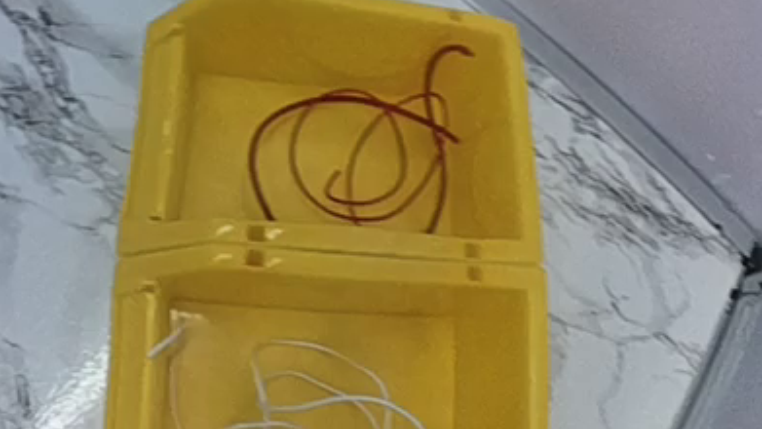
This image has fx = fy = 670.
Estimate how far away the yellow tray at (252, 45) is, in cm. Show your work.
Actual size ≈ 17.8 cm
Edge pixels: (139, 115), (529, 122)
Apparent size = √((529 − 139)² + (122 − 115)²) = 390 px
Distance = focal length × actual size / apparent size = 670 × 17.8 / 390 = 30.6 cm
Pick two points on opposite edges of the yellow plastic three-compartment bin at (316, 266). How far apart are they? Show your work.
Actual size ≈ 17.7 cm
Edge pixels: (122, 254), (544, 298)
Apparent size = √((544 − 122)² + (298 − 254)²) = 424 px
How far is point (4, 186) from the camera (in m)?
0.32
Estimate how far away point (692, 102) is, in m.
0.38
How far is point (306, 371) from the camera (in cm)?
30.7
